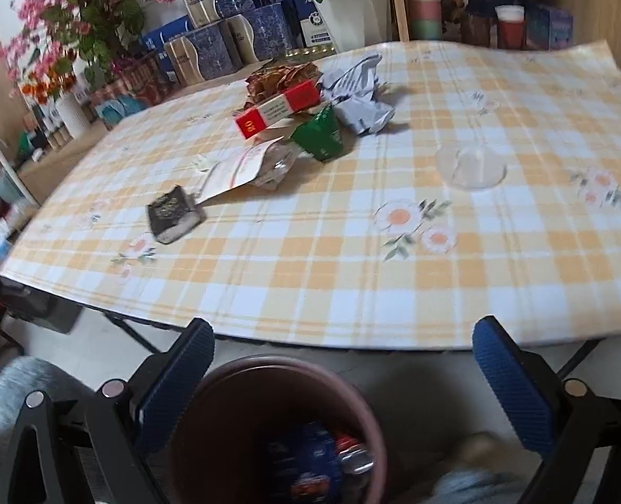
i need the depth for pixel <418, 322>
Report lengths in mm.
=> Around 190 mm
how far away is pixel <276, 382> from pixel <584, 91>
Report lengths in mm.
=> Around 631 mm
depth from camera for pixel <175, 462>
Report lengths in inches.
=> Around 12.1 in
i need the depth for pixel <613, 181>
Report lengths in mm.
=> Around 204 mm
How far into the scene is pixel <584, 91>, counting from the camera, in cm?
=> Around 31.8 cm
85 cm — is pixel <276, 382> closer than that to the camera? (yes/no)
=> Yes
